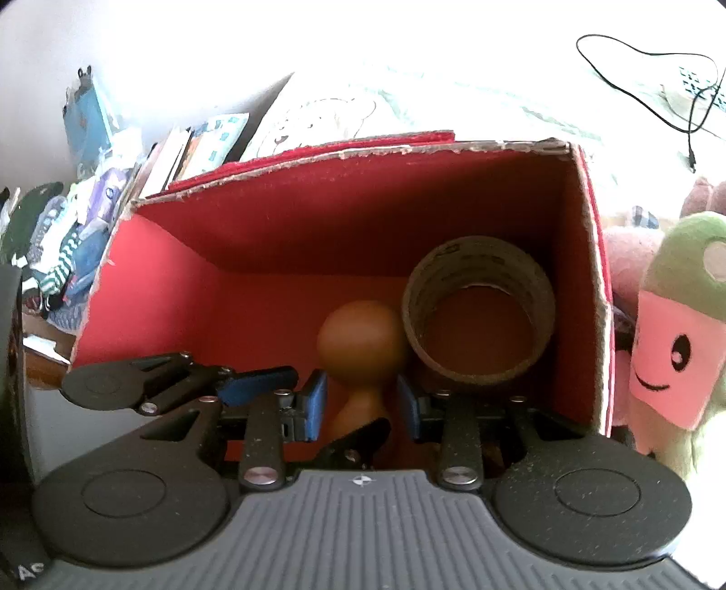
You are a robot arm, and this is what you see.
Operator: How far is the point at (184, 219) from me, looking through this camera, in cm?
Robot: 22.0 centimeters
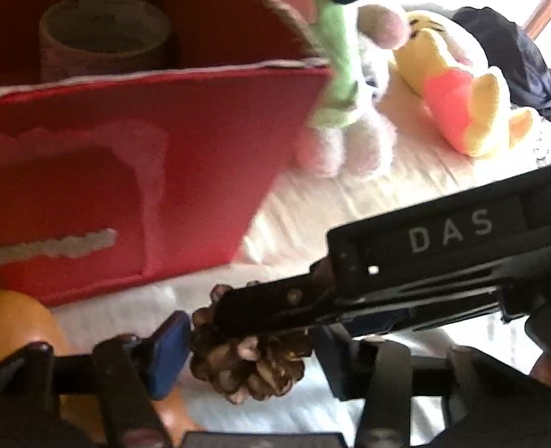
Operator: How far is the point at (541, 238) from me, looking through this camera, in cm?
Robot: 7.6 centimeters
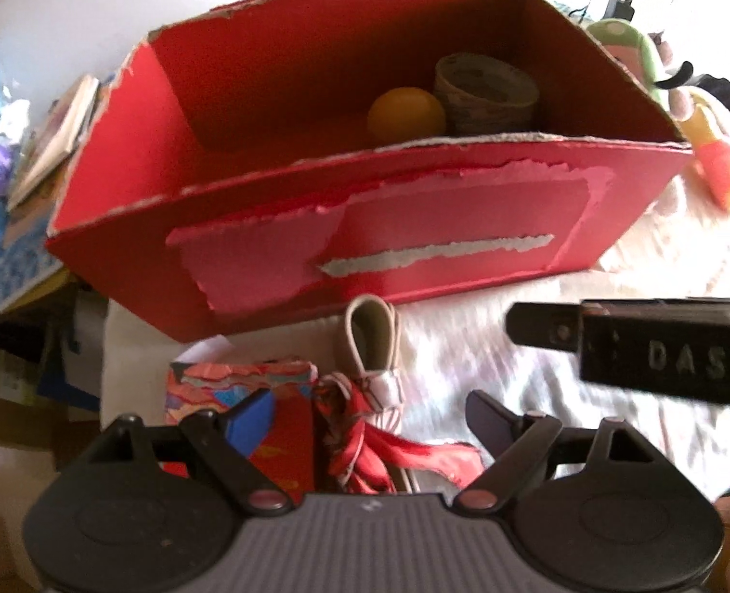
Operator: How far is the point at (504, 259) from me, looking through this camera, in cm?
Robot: 18.2 centimeters
